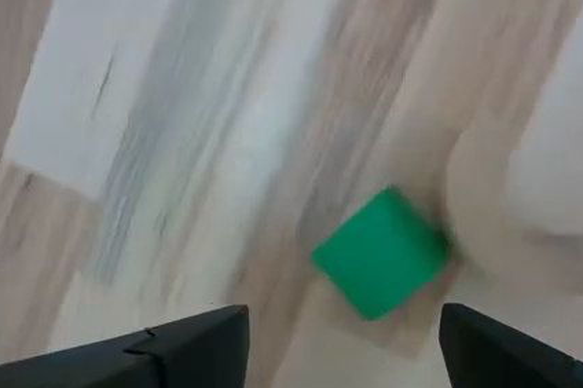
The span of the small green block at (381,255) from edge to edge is 3.6 centimeters.
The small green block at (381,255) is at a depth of 14.0 centimeters.
